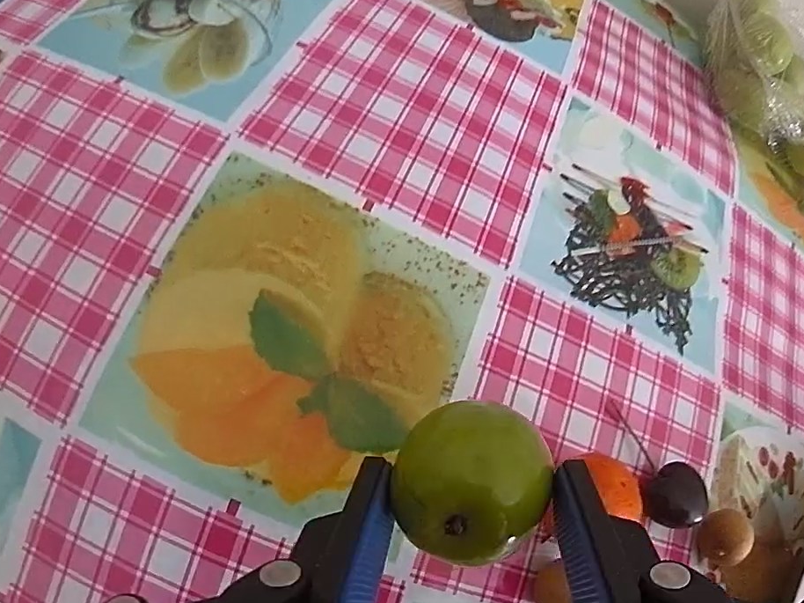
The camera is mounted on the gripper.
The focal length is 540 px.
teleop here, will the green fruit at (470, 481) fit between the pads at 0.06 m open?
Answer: yes
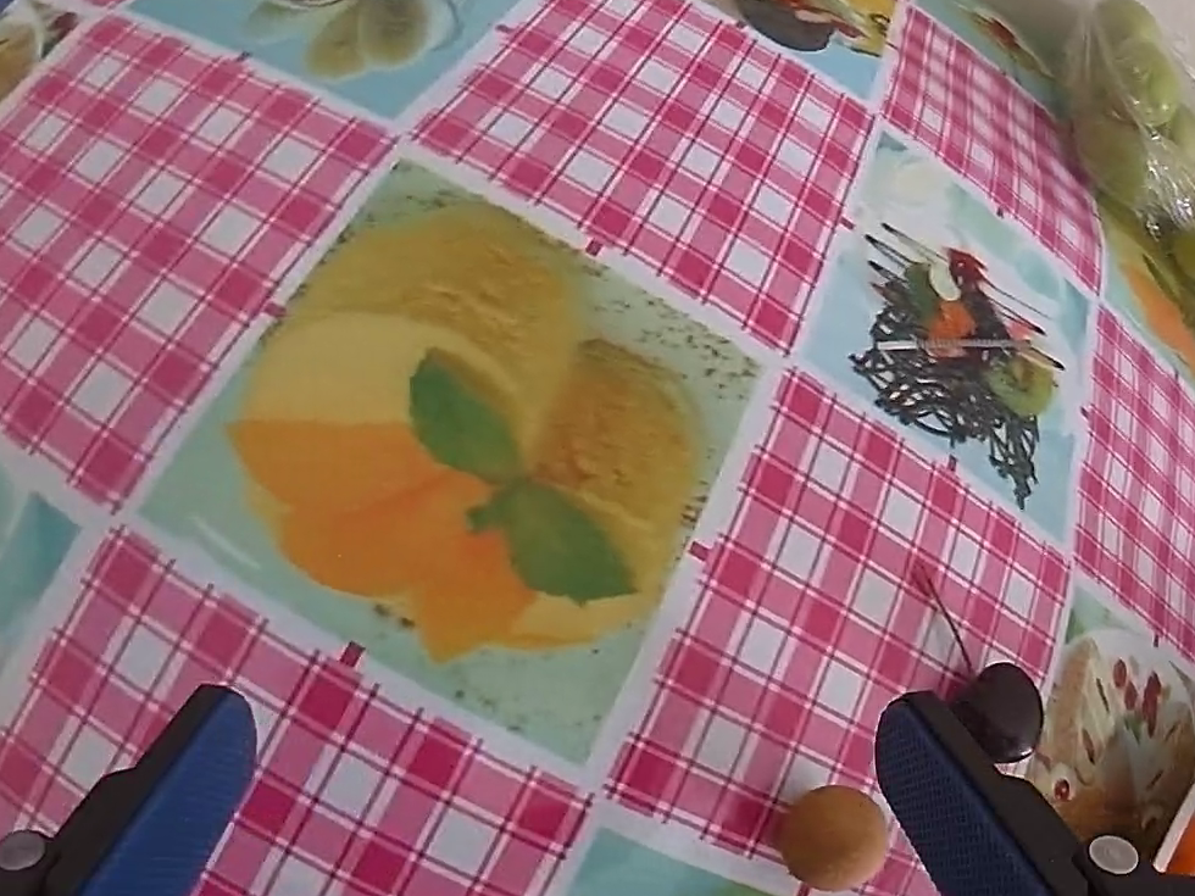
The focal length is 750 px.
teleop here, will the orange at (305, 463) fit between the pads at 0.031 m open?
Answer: yes
